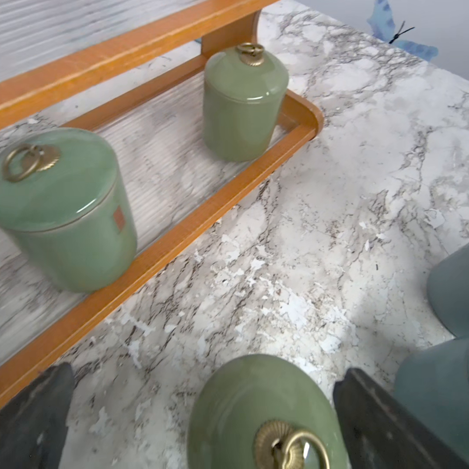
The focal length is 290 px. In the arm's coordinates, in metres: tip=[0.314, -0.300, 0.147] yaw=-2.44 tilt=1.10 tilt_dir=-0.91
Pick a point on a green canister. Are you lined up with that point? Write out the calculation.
Green canister: pixel (254, 402)
Spot straight below the gripper: (193, 399)
Gap right in the image ≈ 0.029 m
Gap up in the image ≈ -0.002 m
Image right, in the arm's axes = (cos(yaw), sin(yaw)) = (cos(-2.44), sin(-2.44)) = (-0.764, -0.645)
Image up, in the arm's axes = (-sin(yaw), cos(yaw)) = (0.645, -0.764)
Move = gap right * image right + gap up * image up = 0.029 * (-0.764, -0.645) + (-0.002) * (0.645, -0.764) = (-0.023, -0.017) m
Target = tip + move = (0.314, -0.300) + (-0.023, -0.017) = (0.291, -0.317) m
Distance to move = sqrt((-0.023)^2 + (-0.017)^2) = 0.029 m
Lined up (within 0.02 m)? 0.029 >= 0.02, so no
